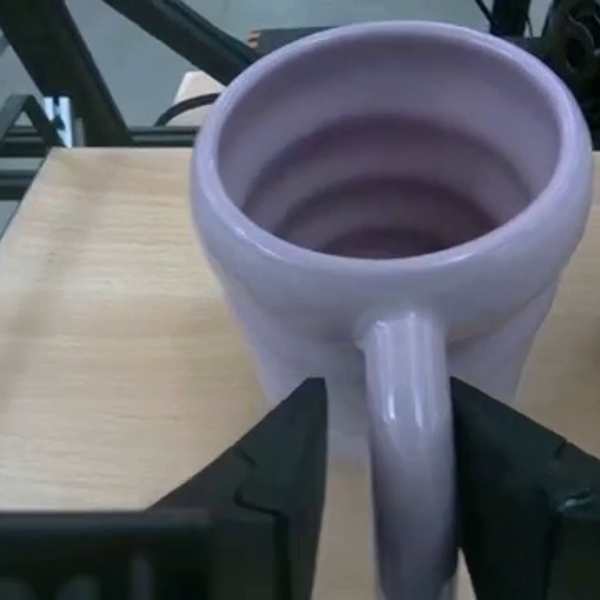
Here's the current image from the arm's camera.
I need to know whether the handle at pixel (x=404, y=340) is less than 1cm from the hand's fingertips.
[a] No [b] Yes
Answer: a
